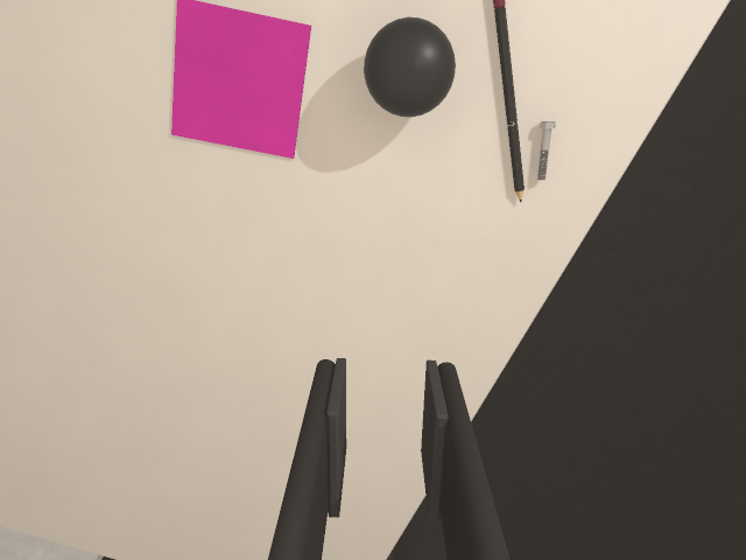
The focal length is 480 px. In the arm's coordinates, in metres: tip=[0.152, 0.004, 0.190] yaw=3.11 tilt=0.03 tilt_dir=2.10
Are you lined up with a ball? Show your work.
Ball: pixel (409, 67)
Going straight down, the gripper lands at: (376, 185)
Offset right in the image ≈ 0.018 m
Offset up in the image ≈ 0.078 m
Image right, in the arm's axes = (cos(yaw), sin(yaw)) = (cos(3.11), sin(3.11)) = (-1.000, 0.032)
Image up, in the arm's axes = (-sin(yaw), cos(yaw)) = (-0.032, -1.000)
Move = offset right · image right + offset up · image up = 0.018 · (-1.000, 0.032) + 0.078 · (-0.032, -1.000) = (-0.020, -0.077) m
Goal = tip + move = (0.152, 0.004) + (-0.020, -0.077) = (0.132, -0.073) m
Length of the move = √((-0.020)² + (-0.077)²) = 0.080 m
Lined up (within 0.02 m)? 0.080 ≥ 0.02, so no
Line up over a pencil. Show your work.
Pencil: pixel (508, 96)
Going straight down, the gripper lands at: (376, 185)
Offset right in the image ≈ 0.089 m
Offset up in the image ≈ 0.064 m
Image right, in the arm's axes = (cos(yaw), sin(yaw)) = (cos(3.11), sin(3.11)) = (-1.000, 0.032)
Image up, in the arm's axes = (-sin(yaw), cos(yaw)) = (-0.032, -1.000)
Move = offset right · image right + offset up · image up = 0.089 · (-1.000, 0.032) + 0.064 · (-0.032, -1.000) = (-0.091, -0.061) m
Goal = tip + move = (0.152, 0.004) + (-0.091, -0.061) = (0.061, -0.057) m
Length of the move = √((-0.091)² + (-0.061)²) = 0.110 m
Lined up to begin with (within 0.02 m)? 0.110 ≥ 0.02, so no
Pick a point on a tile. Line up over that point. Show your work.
Tile: pixel (238, 77)
Going straight down, the gripper lands at: (376, 185)
Offset right in the image ≈ -0.094 m
Offset up in the image ≈ 0.072 m
Image right, in the arm's axes = (cos(yaw), sin(yaw)) = (cos(3.11), sin(3.11)) = (-1.000, 0.032)
Image up, in the arm's axes = (-sin(yaw), cos(yaw)) = (-0.032, -1.000)
Move = offset right · image right + offset up · image up = -0.094 · (-1.000, 0.032) + 0.072 · (-0.032, -1.000) = (0.092, -0.075) m
Goal = tip + move = (0.152, 0.004) + (0.092, -0.075) = (0.244, -0.071) m
Length of the move = √(0.092² + (-0.075)²) = 0.119 m
Lined up to begin with (within 0.02 m)? 0.119 ≥ 0.02, so no
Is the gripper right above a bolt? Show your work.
Bolt: pixel (544, 147)
Going straight down, the gripper lands at: (376, 185)
Offset right in the image ≈ 0.118 m
Offset up in the image ≈ 0.031 m
Image right, in the arm's axes = (cos(yaw), sin(yaw)) = (cos(3.11), sin(3.11)) = (-1.000, 0.032)
Image up, in the arm's axes = (-sin(yaw), cos(yaw)) = (-0.032, -1.000)
Move = offset right · image right + offset up · image up = 0.118 · (-1.000, 0.032) + 0.031 · (-0.032, -1.000) = (-0.119, -0.027) m
Goal = tip + move = (0.152, 0.004) + (-0.119, -0.027) = (0.033, -0.023) m
Length of the move = √((-0.119)² + (-0.027)²) = 0.122 m
Lined up (within 0.02 m)? 0.122 ≥ 0.02, so no
